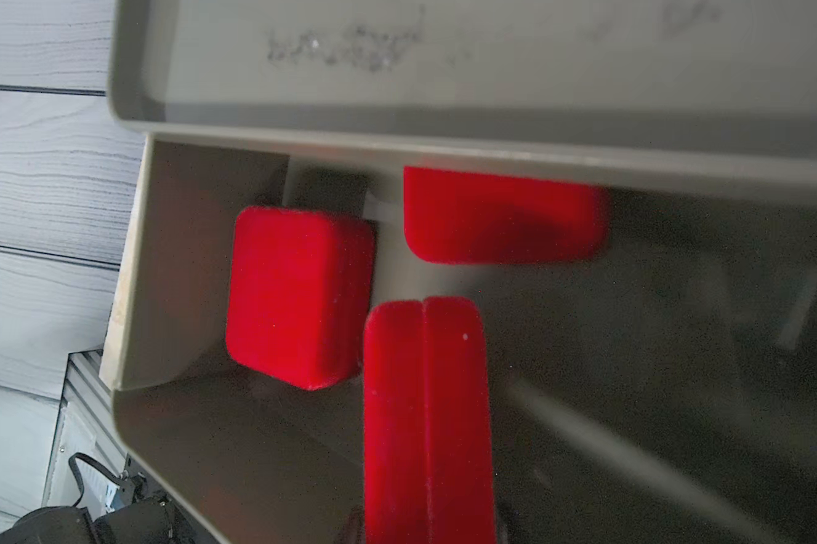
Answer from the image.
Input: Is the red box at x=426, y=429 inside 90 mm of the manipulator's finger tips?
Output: yep
